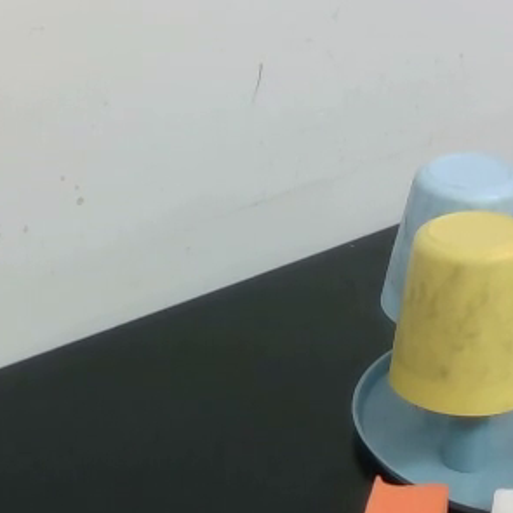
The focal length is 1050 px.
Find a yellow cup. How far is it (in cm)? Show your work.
Position in the image: (468, 346)
Edges: (466, 213), (466, 416)
Apparent size = 416 - 213 = 203 px
Real size ~ 10.9 cm
Distance = focal length * real size / apparent size = 1050 * 10.9 / 203 = 56.4 cm
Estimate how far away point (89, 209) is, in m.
0.742
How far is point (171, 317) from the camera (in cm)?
81.6
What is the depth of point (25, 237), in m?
0.725
